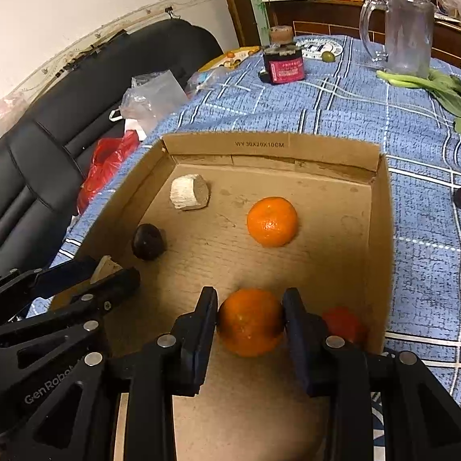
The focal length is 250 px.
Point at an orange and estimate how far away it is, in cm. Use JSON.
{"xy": [272, 219], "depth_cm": 15.3}
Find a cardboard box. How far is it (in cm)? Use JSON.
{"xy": [252, 420], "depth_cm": 11.0}
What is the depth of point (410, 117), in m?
0.22
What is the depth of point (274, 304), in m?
0.11
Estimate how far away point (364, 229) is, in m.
0.16
